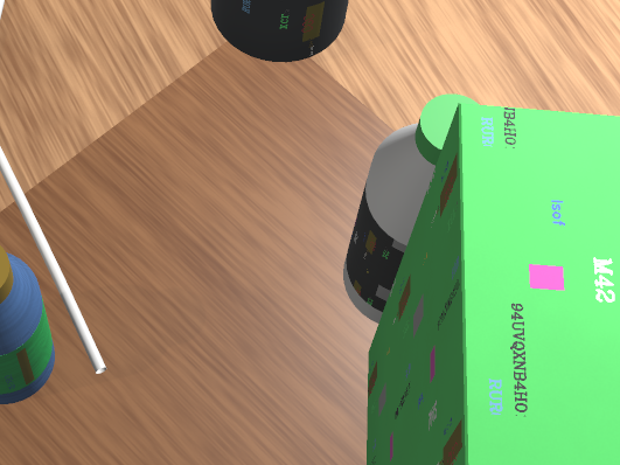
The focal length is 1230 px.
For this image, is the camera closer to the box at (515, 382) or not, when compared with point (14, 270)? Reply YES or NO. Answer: YES
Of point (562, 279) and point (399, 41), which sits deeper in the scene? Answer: point (399, 41)
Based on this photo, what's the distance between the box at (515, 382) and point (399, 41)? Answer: approximately 38.4 centimeters
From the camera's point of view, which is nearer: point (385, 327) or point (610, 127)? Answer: point (610, 127)
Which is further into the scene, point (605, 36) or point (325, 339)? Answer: point (605, 36)
